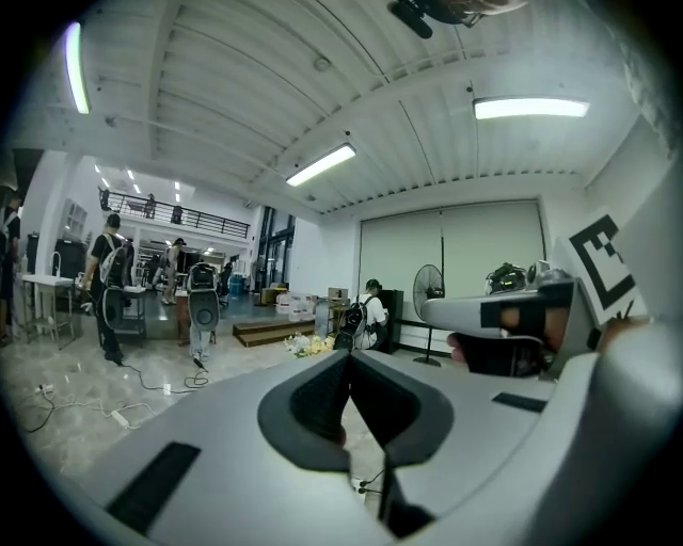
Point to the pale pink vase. No pale pink vase in this image.
quick q: the seated person @ x=368, y=308 under 500 cm from the cam? Yep.
Where in the image do you see a standing fan, and how far from the camera (in cm)? x=427, y=283, 207 cm
What's the as-the-crow-flies distance from the surface at x=415, y=321 to the surface at x=438, y=280 in cm? Leave out the unit. 103
How far from the camera would you say the surface at x=368, y=336 is in cm? Leave out the unit. 192
